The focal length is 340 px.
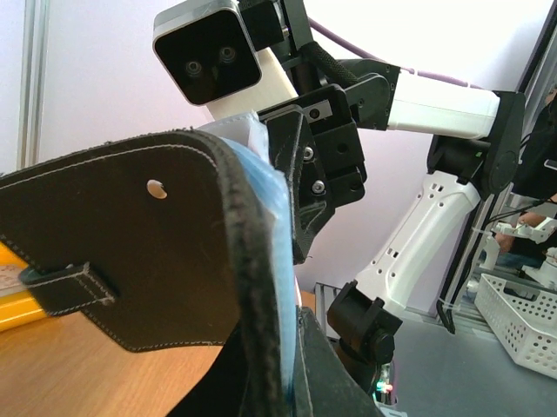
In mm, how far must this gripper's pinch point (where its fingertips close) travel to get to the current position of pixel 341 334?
390

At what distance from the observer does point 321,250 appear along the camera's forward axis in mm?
773

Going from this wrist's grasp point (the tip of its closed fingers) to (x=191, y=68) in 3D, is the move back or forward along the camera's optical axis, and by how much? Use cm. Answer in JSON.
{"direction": "forward", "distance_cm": 7.1}

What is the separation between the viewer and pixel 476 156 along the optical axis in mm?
405

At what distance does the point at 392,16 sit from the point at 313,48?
0.48 metres

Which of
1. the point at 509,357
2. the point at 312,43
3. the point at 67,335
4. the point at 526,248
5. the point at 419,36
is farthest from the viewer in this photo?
the point at 526,248

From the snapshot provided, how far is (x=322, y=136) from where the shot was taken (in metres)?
0.20

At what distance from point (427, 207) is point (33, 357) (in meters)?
0.52

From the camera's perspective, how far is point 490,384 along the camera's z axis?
0.58 m

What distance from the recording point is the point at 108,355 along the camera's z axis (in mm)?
442

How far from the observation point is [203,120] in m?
0.72

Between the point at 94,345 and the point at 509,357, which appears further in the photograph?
the point at 509,357

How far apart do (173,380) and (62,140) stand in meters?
0.62

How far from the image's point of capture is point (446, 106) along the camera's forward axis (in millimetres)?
349

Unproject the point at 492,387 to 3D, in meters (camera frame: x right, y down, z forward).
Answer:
(0.368, 0.309, 0.574)

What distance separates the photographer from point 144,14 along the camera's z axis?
69.1 cm

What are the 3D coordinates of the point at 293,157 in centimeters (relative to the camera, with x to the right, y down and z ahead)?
(0.8, -2.2, 15.5)

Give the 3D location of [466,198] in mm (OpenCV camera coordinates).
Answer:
(235, -9, 416)

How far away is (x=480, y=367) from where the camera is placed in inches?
24.55

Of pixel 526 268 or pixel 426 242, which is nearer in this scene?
pixel 426 242

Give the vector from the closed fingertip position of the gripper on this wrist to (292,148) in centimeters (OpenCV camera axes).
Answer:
(0.7, -6.0, 6.3)

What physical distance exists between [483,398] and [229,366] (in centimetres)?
64.9

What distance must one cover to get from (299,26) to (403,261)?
30.7 centimetres

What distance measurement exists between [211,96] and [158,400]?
14.78 inches

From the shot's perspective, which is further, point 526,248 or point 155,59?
point 526,248

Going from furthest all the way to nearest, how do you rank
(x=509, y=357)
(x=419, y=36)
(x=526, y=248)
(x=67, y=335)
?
(x=526, y=248) → (x=509, y=357) → (x=419, y=36) → (x=67, y=335)

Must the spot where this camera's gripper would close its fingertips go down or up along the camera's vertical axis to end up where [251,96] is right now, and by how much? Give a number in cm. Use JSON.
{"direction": "up", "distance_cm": 9.4}
